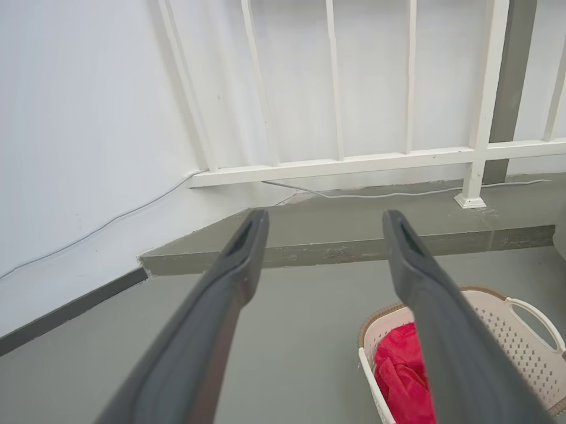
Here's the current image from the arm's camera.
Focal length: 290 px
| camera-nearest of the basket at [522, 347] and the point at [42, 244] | the basket at [522, 347] |
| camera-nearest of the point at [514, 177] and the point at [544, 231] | the point at [544, 231] |
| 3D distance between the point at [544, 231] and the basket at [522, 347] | 460 millimetres |
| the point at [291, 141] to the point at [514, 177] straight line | 830 millimetres |
